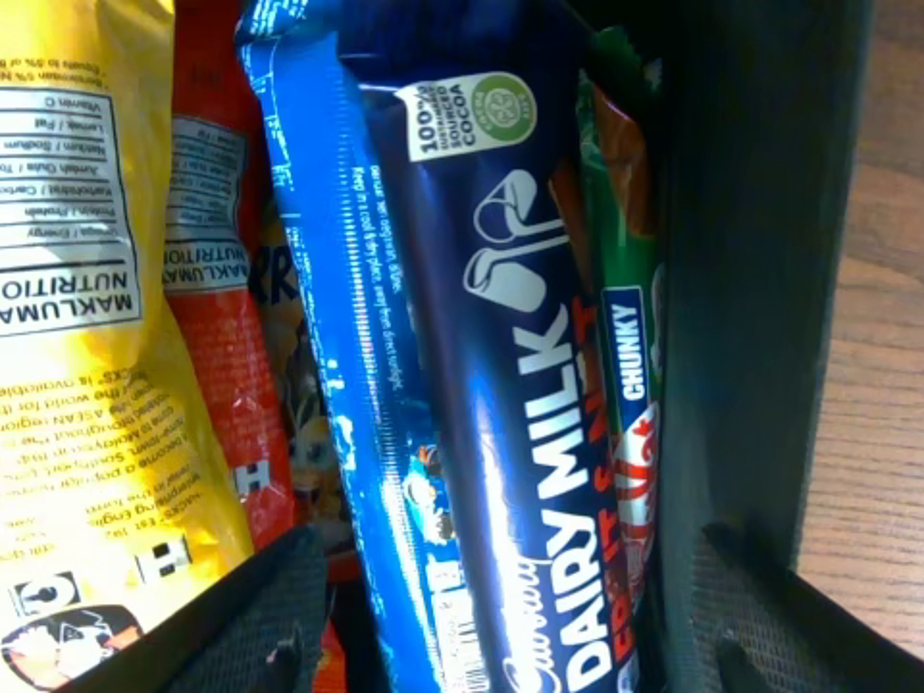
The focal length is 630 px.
Query: If one person said the yellow packet @ 70,526 is left of the blue packet @ 326,172 and another said the blue packet @ 326,172 is left of the yellow packet @ 70,526, which claim would be wrong, the second claim or the first claim?
Result: the second claim
Query: If you covered the half of the photo that doesn't show the yellow packet @ 70,526, which half would stay visible, left or right?
Result: left
